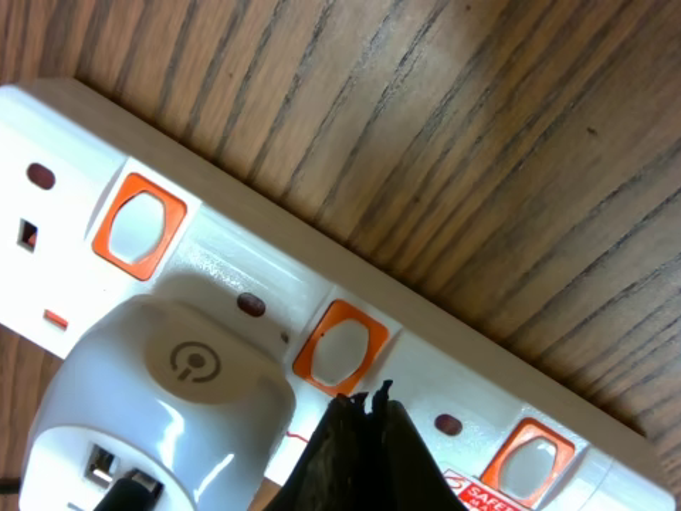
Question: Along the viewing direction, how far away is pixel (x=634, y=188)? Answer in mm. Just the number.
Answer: 98

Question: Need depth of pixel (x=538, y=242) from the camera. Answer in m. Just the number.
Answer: 0.109

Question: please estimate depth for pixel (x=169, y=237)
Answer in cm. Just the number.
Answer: 11.0

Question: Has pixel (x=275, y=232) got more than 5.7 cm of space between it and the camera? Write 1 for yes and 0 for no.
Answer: 1

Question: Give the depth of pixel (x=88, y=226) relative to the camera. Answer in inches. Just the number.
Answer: 4.4

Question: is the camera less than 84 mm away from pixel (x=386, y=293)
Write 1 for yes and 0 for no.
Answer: 0

